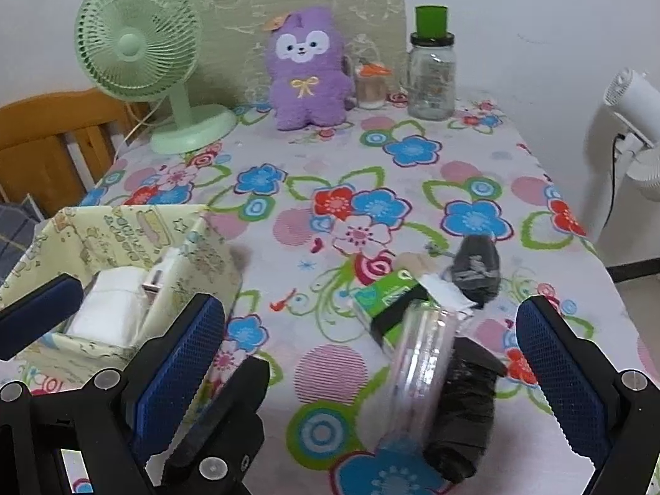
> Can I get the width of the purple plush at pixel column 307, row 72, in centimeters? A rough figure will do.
I'd say 13 cm.
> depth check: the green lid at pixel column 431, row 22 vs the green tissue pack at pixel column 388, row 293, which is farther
The green lid is the farther one.
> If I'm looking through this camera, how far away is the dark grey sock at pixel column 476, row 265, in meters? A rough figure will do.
Estimated at 0.31 m.
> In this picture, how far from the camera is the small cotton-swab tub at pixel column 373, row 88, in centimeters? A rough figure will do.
Close to 67 cm.
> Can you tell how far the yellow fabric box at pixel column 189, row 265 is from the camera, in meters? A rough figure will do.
0.26 m, roughly.
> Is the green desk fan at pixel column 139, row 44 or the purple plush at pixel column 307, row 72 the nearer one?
The green desk fan is the nearer one.
